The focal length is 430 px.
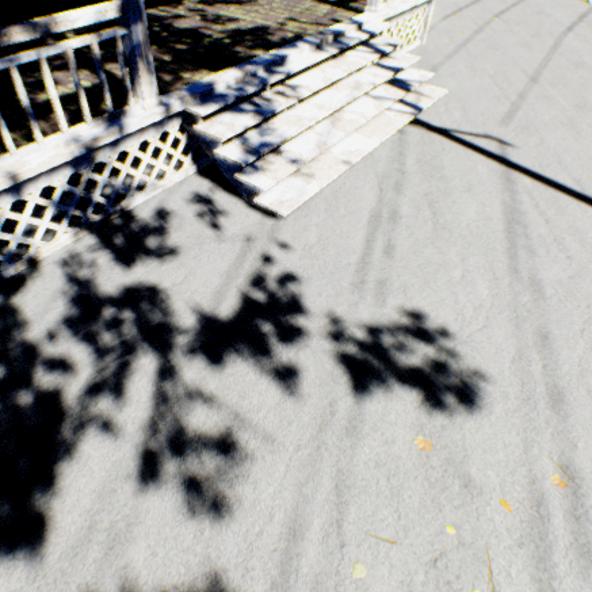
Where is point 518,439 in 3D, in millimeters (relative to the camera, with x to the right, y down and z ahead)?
(1596, 1029, 3380)

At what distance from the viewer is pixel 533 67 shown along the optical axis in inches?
345

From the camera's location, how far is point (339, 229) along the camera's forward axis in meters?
4.92

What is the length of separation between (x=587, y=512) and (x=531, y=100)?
6.92 meters

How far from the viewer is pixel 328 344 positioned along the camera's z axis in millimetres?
3831

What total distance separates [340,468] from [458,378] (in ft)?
4.16

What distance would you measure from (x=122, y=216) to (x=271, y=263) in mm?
1910

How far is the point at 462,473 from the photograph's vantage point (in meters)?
3.18

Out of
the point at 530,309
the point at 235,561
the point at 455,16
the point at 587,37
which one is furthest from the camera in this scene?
the point at 455,16

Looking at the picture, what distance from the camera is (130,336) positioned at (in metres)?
3.74

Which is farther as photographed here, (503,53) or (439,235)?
(503,53)

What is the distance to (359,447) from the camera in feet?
10.6

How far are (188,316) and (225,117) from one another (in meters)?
2.56

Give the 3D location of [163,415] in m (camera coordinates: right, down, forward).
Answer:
(-1.02, 0.90, 3.28)

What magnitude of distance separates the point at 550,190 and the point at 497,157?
2.88 ft

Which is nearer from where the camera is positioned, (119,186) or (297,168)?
(119,186)

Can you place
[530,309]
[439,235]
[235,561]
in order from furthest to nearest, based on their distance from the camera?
1. [439,235]
2. [530,309]
3. [235,561]

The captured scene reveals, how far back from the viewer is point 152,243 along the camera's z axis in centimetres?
458

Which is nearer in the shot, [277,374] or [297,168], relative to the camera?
[277,374]

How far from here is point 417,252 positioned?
473 centimetres

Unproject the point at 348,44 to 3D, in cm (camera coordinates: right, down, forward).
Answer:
(78, -381, 639)

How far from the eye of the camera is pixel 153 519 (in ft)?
9.20

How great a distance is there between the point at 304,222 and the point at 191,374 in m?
2.28
